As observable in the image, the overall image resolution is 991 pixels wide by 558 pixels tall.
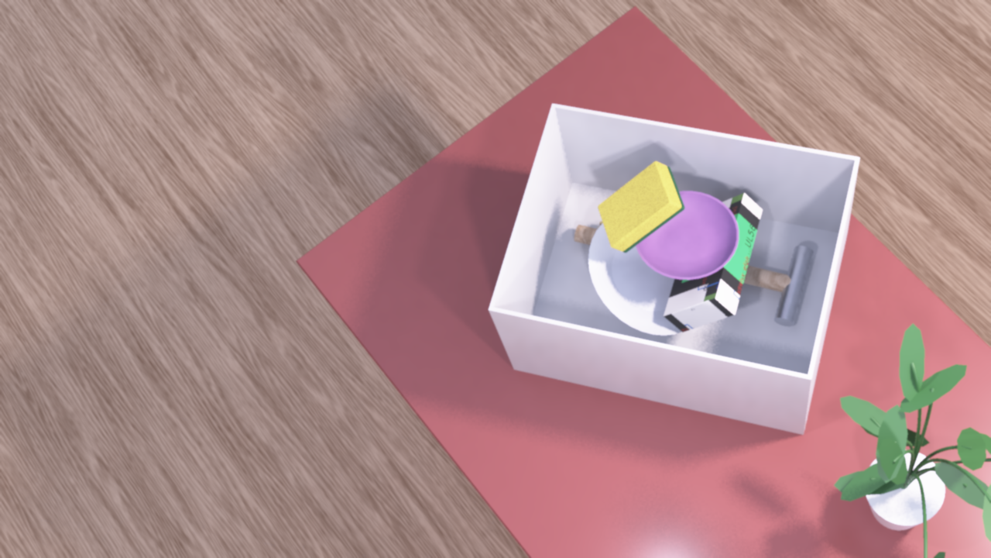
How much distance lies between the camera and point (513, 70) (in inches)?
118.89

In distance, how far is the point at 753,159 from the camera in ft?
6.022

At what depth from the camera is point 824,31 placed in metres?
2.938

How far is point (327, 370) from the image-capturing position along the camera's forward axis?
2.811 meters

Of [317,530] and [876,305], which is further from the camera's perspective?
[317,530]

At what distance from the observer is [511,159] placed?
2.091m

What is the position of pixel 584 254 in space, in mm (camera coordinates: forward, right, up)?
(2008, 127, 35)

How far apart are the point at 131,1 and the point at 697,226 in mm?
1857

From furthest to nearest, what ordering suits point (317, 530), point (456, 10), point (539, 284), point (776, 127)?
point (456, 10)
point (776, 127)
point (317, 530)
point (539, 284)

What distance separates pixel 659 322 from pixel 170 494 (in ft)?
4.176

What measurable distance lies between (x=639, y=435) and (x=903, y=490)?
35.2cm

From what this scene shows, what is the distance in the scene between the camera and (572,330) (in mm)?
1741

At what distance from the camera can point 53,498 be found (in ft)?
9.167

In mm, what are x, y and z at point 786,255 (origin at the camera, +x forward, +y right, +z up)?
(1959, 404, 33)

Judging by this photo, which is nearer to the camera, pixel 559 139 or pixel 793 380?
pixel 793 380

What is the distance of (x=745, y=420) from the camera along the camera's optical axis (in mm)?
1873

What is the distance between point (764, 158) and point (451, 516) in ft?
3.638
